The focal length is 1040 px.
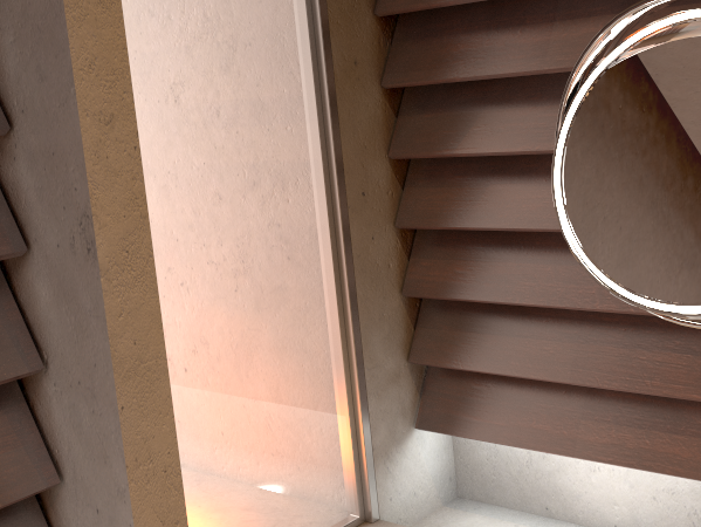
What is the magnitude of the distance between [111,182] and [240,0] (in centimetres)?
101

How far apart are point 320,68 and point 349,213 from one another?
0.38 m

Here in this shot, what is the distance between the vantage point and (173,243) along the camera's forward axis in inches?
90.1

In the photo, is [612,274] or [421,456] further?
[421,456]

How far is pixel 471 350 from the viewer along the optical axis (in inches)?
108

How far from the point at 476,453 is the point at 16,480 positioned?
164 centimetres

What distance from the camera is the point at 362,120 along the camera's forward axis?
270 cm

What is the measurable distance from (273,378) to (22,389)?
885mm

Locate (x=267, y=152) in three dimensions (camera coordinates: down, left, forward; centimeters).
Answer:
(-27, 20, 249)

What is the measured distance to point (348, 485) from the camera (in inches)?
109

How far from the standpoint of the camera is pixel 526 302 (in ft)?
8.45

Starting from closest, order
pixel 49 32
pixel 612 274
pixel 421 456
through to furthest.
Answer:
pixel 612 274
pixel 49 32
pixel 421 456

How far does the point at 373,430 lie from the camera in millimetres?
2784

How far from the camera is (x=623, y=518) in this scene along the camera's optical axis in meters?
2.73

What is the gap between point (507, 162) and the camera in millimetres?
2631

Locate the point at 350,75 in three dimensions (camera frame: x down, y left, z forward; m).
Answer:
(-0.49, 0.00, 2.66)

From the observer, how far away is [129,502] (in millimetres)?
1583

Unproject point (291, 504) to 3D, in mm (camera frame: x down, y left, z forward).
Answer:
(595, 145, 2605)

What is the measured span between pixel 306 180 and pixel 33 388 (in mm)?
1059

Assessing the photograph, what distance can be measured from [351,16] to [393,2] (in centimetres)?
12

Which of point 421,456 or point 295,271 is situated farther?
point 421,456

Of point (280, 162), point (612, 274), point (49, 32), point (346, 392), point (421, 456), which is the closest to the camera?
point (612, 274)

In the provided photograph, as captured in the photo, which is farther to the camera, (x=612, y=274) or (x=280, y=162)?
(x=280, y=162)
